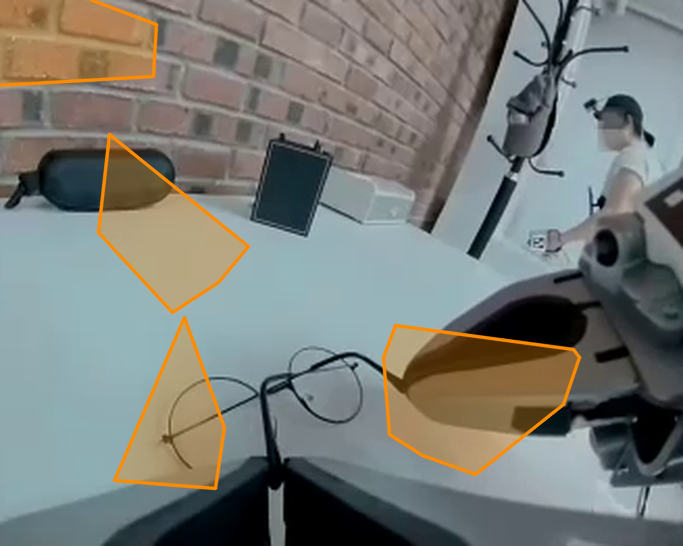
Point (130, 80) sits 33 cm from the camera.
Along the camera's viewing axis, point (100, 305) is 18 cm out.
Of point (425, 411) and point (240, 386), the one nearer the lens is point (425, 411).
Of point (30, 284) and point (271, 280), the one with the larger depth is point (271, 280).
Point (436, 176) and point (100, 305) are 136 cm apart.
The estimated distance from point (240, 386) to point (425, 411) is 11 cm.
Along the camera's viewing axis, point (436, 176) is 134 cm out.
